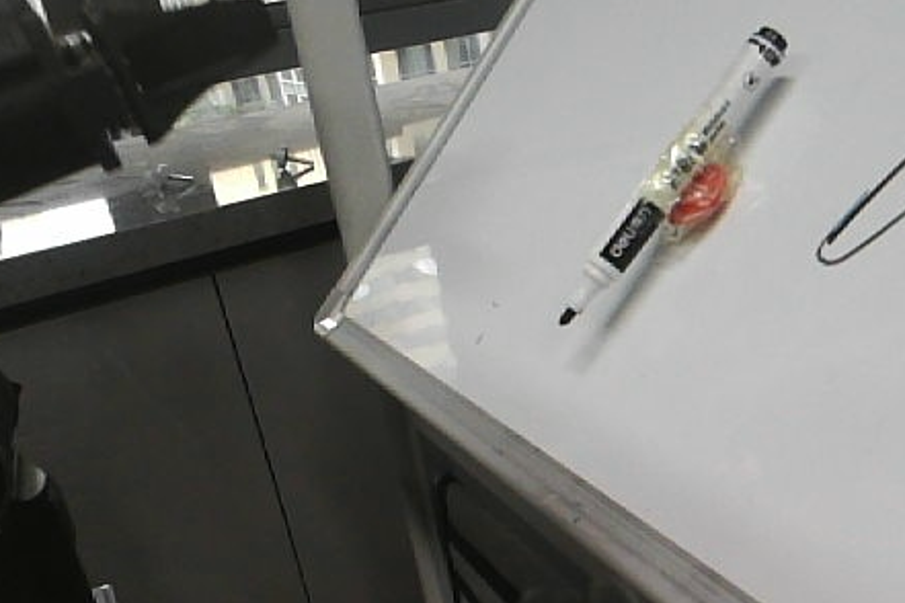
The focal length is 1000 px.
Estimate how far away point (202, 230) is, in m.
0.96
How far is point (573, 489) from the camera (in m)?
0.38
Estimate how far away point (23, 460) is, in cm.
46.5
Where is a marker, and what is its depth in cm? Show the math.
Pixel: (725, 111)
Edges: (565, 325), (780, 37)
Size in the image = √((780 − 565)² + (325 − 37)²) = 359 px
Actual size ≈ 13.7 cm
Depth = focal length × actual size ÷ size in the image = 1000 × 13.7 ÷ 359 = 38.2 cm
